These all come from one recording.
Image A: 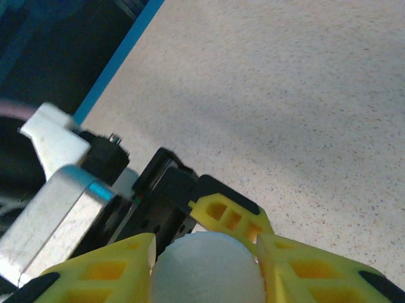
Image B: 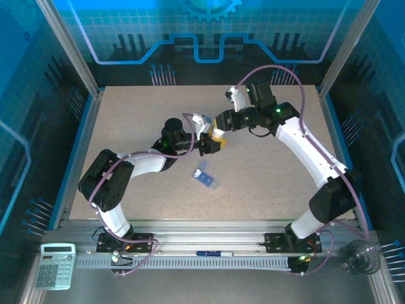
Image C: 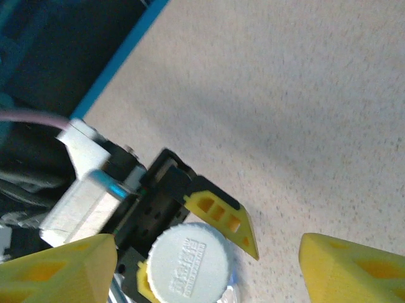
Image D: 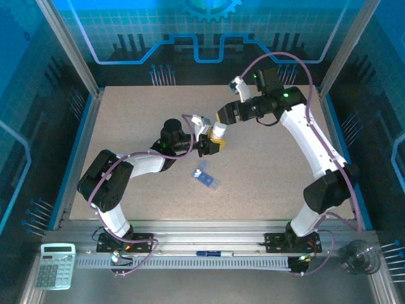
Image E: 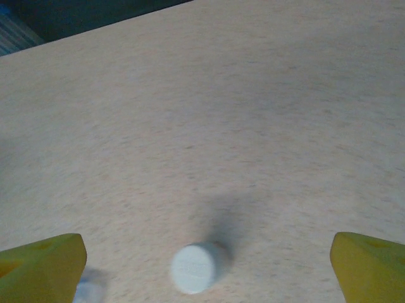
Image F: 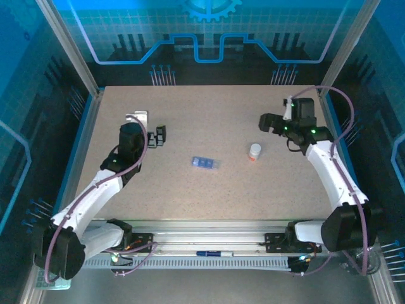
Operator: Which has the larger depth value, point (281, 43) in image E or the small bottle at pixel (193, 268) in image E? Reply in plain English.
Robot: Point (281, 43) in image E is more distant.
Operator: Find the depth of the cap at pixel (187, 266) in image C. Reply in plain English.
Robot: Maybe 116 millimeters.
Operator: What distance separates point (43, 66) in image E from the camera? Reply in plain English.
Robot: That's 504 millimeters.
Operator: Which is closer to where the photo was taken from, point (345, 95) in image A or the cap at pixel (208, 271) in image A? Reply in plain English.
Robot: Pretty sure it's the cap at pixel (208, 271) in image A.
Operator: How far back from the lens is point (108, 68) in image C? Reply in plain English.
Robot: Roughly 693 millimeters.
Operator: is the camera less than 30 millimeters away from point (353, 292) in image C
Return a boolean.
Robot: False
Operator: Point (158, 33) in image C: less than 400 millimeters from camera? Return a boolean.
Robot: False
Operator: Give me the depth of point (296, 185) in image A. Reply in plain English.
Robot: Estimated at 338 millimeters.
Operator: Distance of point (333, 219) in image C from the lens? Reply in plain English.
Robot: About 328 millimeters.
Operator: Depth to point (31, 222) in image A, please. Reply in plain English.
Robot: It's roughly 91 millimeters from the lens.
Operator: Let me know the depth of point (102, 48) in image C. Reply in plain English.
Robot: 674 millimeters or so.
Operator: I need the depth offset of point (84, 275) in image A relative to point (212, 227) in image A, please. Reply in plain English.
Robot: Just about -61 millimeters.
